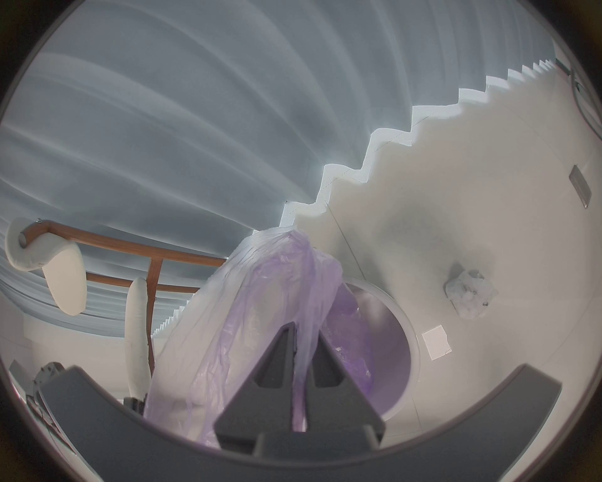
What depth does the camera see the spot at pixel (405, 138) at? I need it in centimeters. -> About 43.2 cm from the camera.
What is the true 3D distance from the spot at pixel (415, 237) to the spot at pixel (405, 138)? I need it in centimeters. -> Around 34.7 cm, point to point.
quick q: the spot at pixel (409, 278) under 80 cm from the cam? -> Yes
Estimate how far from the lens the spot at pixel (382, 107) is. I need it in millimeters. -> About 373 mm.
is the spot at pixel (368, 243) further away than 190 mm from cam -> Yes
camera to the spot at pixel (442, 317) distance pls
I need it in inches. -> 10.9 in, roughly.
